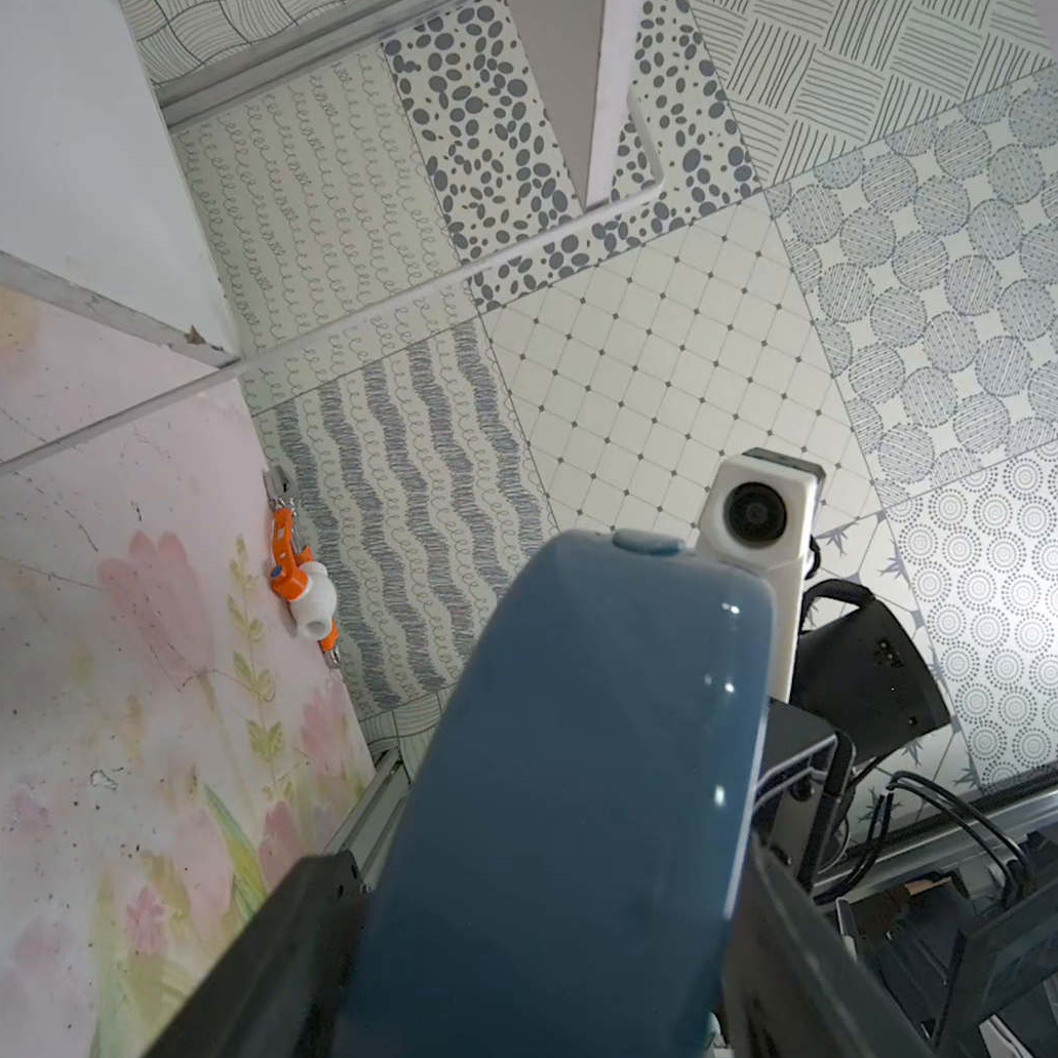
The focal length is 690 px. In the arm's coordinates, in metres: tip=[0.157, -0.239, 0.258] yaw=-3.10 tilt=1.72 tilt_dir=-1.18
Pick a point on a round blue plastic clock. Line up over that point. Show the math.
Round blue plastic clock: pixel (575, 811)
Spot straight below the gripper: left of the picture
Error right in the picture: about -0.016 m, ignoring height (the point only appears right of the landing spot because of the viewpoint)
Error up in the picture: about -0.015 m
Picture right, in the arm's axes = (cos(yaw), sin(yaw)) = (cos(-3.10), sin(-3.10)) = (-0.999, -0.042)
Picture up, in the arm's axes = (-sin(yaw), cos(yaw)) = (0.042, -0.999)
Move = error right * picture right + error up * picture up = -0.016 * (-0.999, -0.042) + (-0.015) * (0.042, -0.999) = (0.015, 0.016) m
Target = tip + move = (0.157, -0.239) + (0.015, 0.016) = (0.172, -0.223) m
Length of the move = sqrt(0.015^2 + 0.016^2) = 0.022 m
Already lined up (within 0.02 m)? 0.022 >= 0.02, so no
